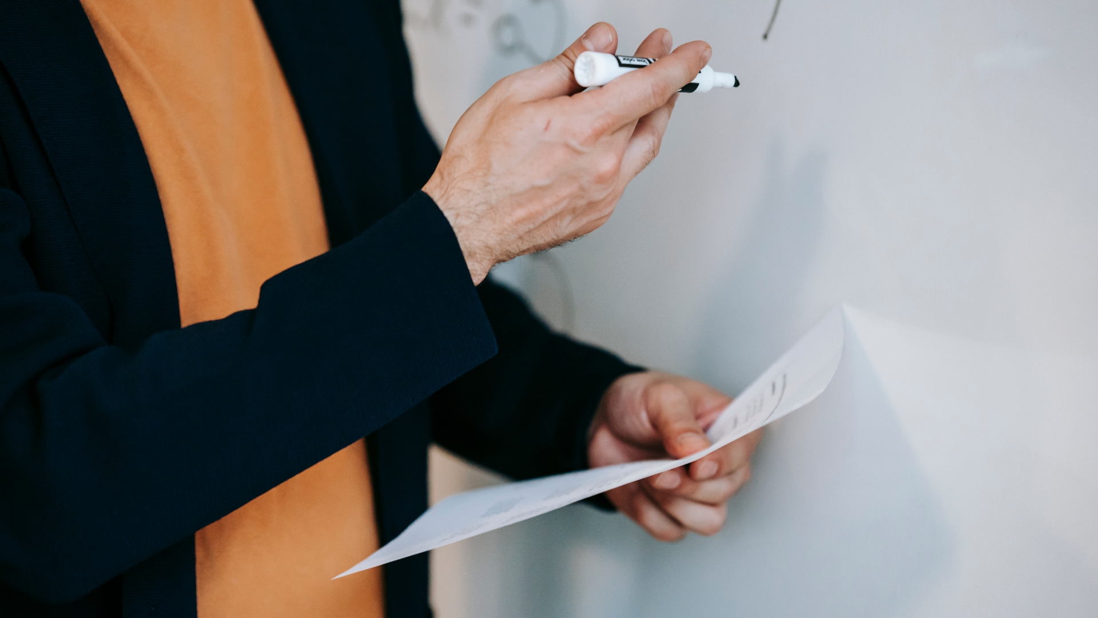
Question: From end to end, how long is the sheet of paper?
Answer: 14 inches

